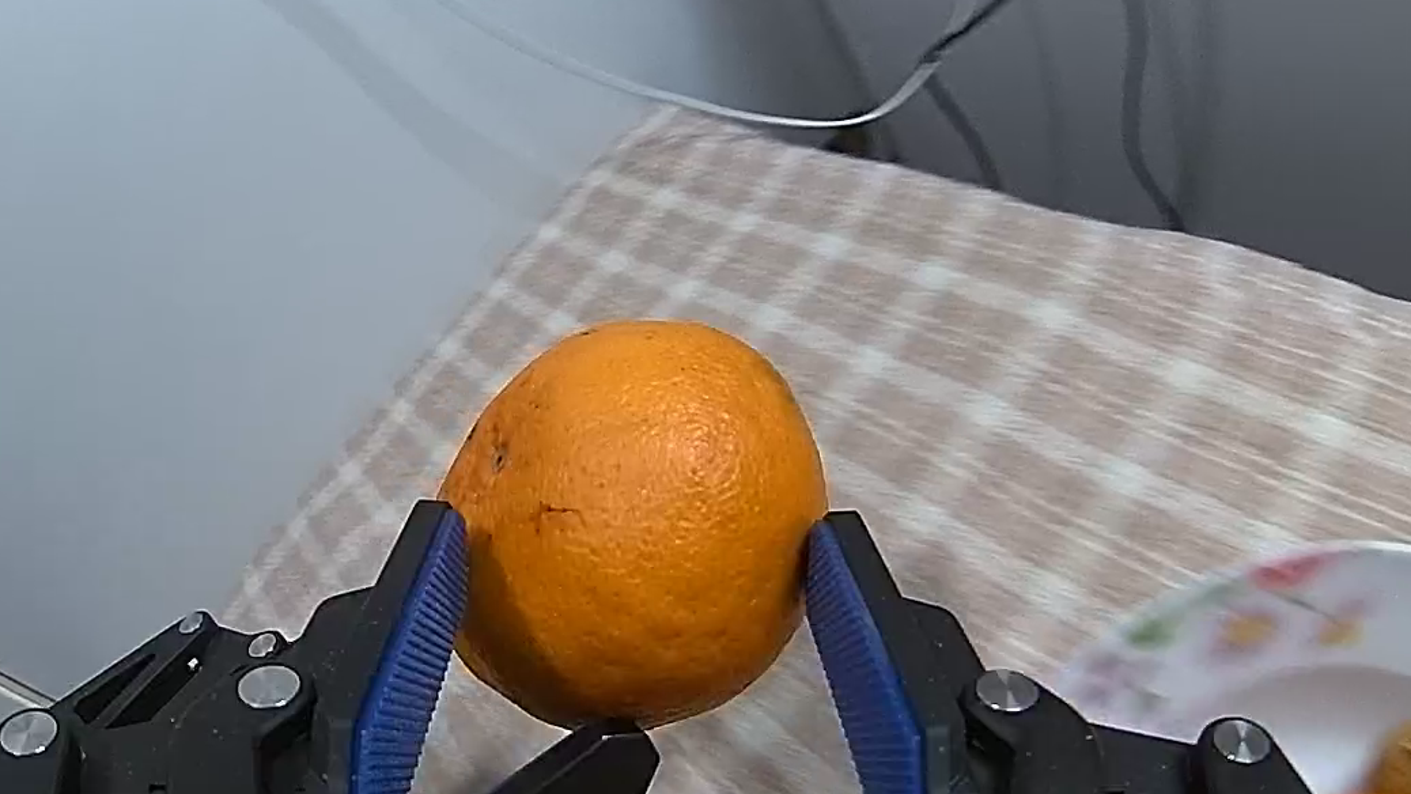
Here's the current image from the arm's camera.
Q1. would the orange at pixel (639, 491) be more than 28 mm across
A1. yes

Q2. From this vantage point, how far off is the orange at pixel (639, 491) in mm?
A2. 105 mm

